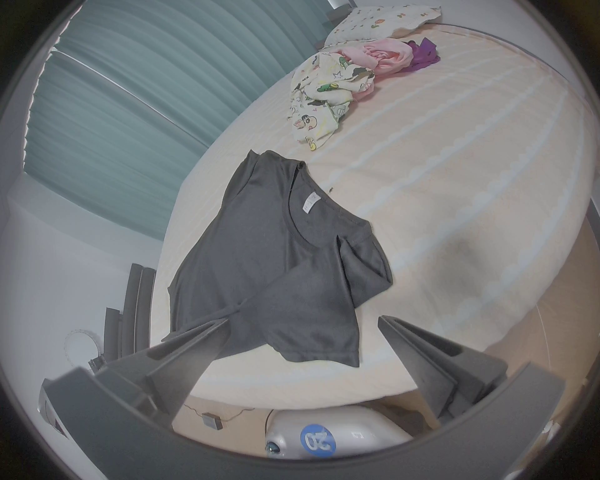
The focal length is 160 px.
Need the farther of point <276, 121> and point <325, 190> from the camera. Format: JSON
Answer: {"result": "point <276, 121>"}
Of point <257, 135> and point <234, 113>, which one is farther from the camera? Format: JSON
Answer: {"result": "point <234, 113>"}
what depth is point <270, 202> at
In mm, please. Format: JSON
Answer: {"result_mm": 296}
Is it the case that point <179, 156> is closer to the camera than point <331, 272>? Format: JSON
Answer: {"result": false}
